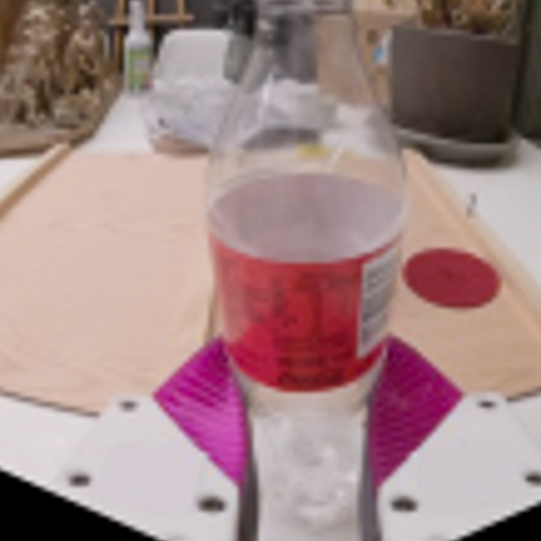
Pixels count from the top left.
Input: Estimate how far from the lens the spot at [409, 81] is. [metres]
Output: 0.599
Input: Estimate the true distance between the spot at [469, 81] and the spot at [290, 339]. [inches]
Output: 23.7
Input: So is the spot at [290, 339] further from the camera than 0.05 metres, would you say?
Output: Yes
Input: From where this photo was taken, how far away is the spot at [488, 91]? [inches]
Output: 21.9
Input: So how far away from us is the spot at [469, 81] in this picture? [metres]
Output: 0.547
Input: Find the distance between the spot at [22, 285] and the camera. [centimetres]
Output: 34.3
